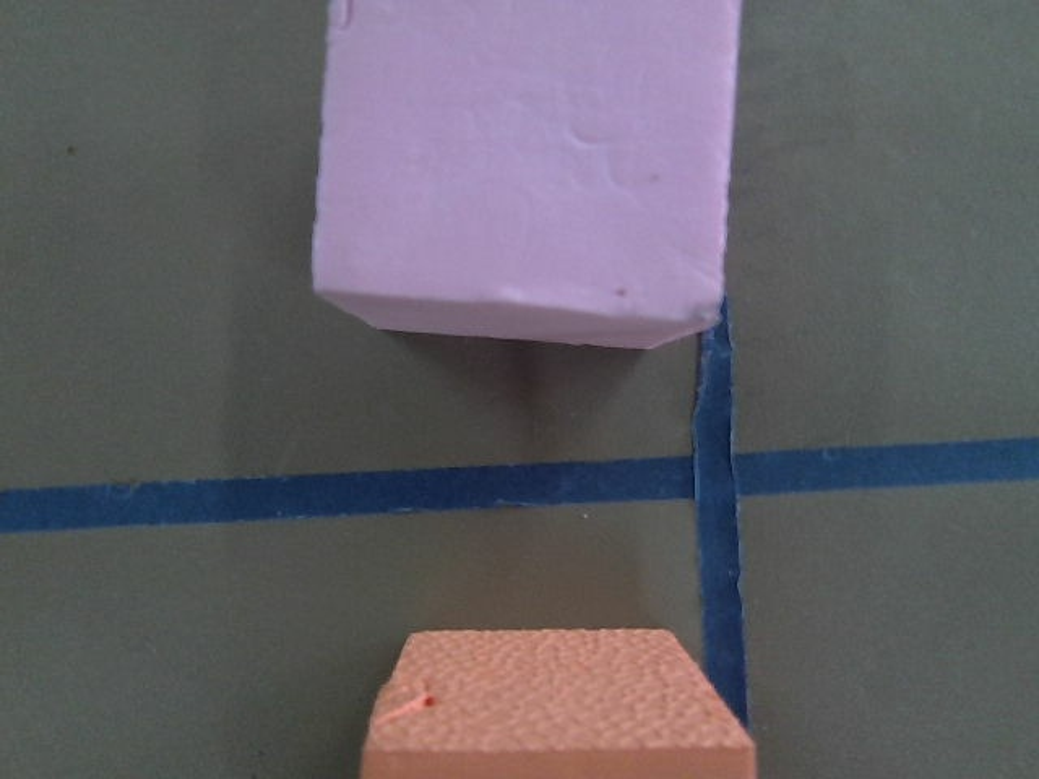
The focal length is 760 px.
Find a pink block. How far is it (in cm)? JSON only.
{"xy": [521, 164], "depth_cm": 11.1}
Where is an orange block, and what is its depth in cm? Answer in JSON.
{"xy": [562, 703], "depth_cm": 12.7}
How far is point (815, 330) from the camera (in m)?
0.173
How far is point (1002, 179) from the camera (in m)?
0.175
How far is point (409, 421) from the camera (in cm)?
16.9
